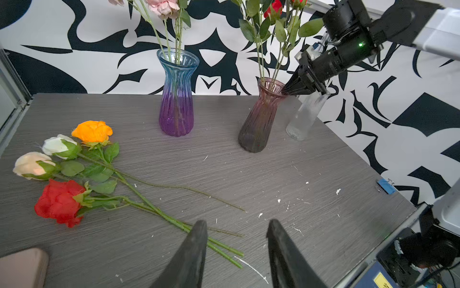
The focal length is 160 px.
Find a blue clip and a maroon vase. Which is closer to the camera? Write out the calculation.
Blue clip: pixel (388, 188), depth ≈ 60.4 cm
Maroon vase: pixel (254, 132), depth ≈ 51.6 cm
Compare the depths: 51.6 < 60.4
Closer to the camera: maroon vase
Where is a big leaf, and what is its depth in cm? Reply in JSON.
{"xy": [72, 167], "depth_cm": 36.1}
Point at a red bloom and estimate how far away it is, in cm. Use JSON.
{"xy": [56, 205], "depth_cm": 26.8}
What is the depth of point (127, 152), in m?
0.432
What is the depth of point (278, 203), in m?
0.446
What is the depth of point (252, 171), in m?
0.501
